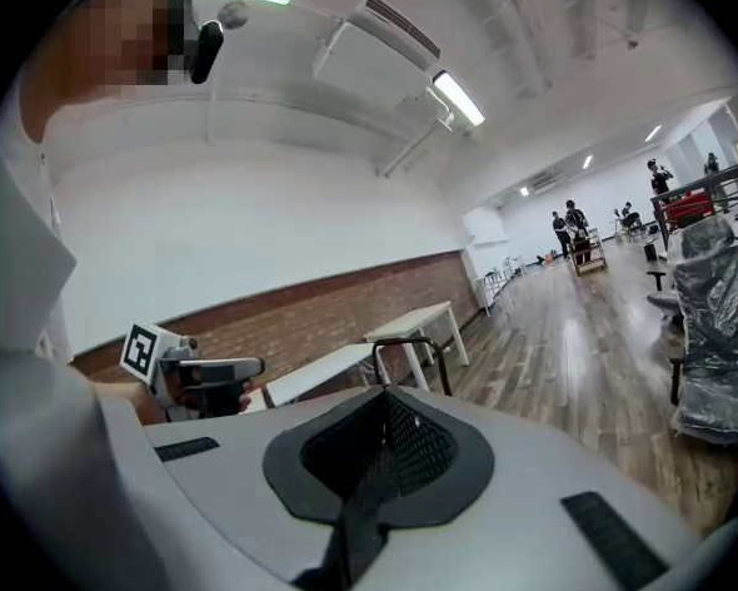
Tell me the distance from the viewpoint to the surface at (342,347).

approximately 68.8 inches

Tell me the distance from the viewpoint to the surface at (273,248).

approximately 58.3 inches

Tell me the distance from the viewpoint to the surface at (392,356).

approximately 80.1 inches

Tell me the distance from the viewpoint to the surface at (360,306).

approximately 78.0 inches

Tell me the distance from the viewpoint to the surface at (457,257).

approximately 137.2 inches

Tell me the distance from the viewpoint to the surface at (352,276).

approximately 78.9 inches

